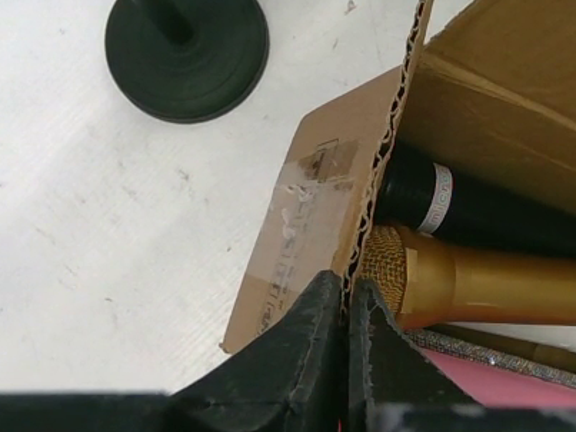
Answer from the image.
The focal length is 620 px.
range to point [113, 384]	17 in.
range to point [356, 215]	5 in.
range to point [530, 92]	7 in.
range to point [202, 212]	17 in.
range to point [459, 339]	13 in.
